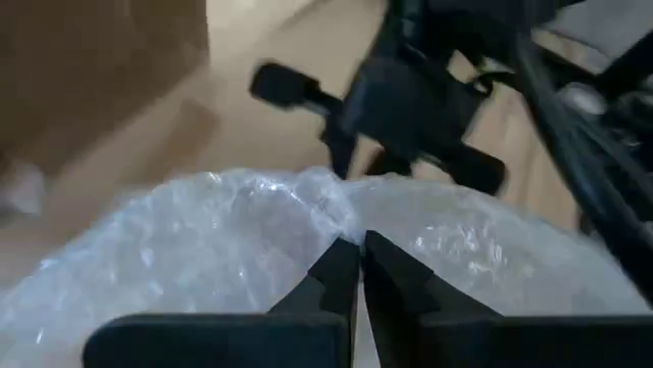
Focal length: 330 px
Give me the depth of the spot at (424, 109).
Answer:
0.191m or so.
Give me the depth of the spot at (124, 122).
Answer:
0.309m or so.
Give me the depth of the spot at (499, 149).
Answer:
0.415m or so.
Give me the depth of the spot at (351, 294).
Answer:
0.066m or so.
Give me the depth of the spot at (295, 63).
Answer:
0.402m or so.
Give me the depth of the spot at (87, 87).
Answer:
0.259m or so.
